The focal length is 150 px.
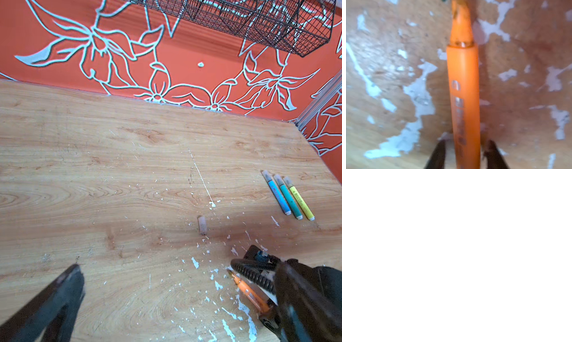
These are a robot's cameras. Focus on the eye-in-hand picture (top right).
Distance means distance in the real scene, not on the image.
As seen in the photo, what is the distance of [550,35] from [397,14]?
0.260ft

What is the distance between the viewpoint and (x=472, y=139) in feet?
0.279

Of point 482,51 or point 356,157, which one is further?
point 356,157

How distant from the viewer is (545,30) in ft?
0.244

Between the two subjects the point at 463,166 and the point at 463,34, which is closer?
the point at 463,34

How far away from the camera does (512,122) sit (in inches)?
3.90

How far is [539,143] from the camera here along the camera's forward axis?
0.109 m

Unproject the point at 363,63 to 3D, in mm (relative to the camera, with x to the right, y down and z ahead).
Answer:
(-47, -10, 76)

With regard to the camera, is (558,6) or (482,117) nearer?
(558,6)

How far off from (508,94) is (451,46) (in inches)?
1.79

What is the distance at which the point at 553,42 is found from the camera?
0.254 ft

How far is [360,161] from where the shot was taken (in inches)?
4.05

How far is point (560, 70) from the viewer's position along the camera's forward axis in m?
0.085

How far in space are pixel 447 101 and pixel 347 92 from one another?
0.052 meters

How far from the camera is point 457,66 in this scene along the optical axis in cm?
6.9

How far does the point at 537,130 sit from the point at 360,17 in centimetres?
12.0

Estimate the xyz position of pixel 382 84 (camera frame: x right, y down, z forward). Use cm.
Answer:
(-4.0, -0.1, 8.2)

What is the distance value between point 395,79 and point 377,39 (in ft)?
0.069

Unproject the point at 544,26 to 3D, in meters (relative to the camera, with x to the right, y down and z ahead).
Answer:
(0.045, -0.029, 0.073)

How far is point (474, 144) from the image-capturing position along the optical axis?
3.41 inches
